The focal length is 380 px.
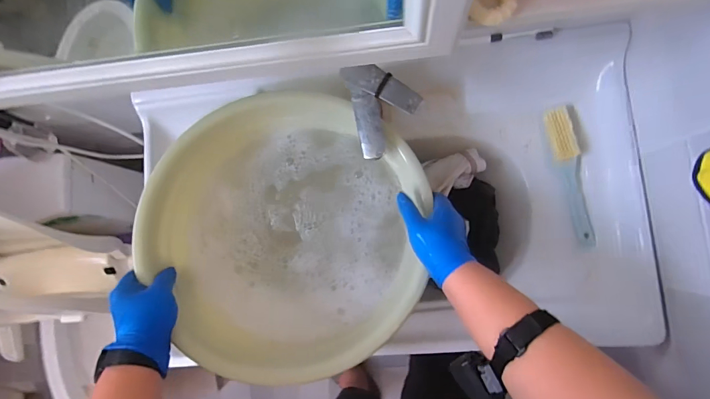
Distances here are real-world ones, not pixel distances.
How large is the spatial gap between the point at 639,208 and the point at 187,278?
2.381 ft

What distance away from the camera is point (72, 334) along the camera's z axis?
1.211 metres

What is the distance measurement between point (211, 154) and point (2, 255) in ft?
2.851

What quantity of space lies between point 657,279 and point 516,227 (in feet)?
0.706

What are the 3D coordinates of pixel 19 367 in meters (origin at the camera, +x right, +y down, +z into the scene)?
(-1.422, 0.710, 1.616)

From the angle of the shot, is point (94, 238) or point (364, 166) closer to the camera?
point (364, 166)

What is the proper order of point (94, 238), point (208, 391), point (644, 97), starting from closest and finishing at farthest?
1. point (644, 97)
2. point (94, 238)
3. point (208, 391)

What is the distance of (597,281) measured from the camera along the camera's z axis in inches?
25.38

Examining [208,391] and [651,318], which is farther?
[208,391]

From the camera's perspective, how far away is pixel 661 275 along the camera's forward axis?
1.935 ft

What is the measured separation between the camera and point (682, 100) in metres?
0.514

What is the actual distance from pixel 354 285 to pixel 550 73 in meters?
0.478

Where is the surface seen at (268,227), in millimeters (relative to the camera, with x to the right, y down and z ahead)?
(-143, 46, 636)

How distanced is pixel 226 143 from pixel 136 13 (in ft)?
0.753

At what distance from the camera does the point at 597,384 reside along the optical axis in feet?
1.173

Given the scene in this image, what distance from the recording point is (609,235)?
0.633 m

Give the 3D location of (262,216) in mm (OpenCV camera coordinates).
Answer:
(-154, 29, 638)

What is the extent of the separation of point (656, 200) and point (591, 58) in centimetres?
24.7

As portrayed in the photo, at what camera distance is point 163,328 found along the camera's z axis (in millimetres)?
485

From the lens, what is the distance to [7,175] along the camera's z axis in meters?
0.855

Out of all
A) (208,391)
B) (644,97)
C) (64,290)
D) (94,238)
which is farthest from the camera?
(208,391)

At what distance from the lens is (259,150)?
651mm

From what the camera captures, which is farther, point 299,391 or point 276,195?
point 299,391
